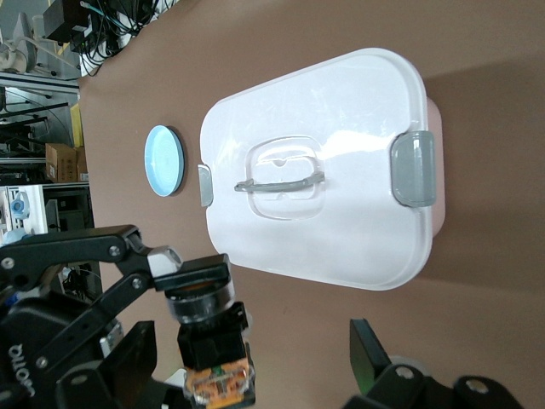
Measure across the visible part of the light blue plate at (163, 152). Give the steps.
Actual span ≈ 18.3 cm
Edge pixels: (164, 126), (164, 196)
Span in the image = 196 - 126 = 70 px
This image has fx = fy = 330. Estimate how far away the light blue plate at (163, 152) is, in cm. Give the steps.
Depth = focal length * actual span / span in the image = 330 * 18.3 / 70 = 86.3 cm
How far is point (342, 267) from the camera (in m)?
0.348
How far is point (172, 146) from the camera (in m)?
0.828
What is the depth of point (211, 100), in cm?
71.8
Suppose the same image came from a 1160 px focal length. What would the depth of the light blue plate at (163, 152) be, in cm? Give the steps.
Depth = focal length * actual span / span in the image = 1160 * 18.3 / 70 = 303.3 cm
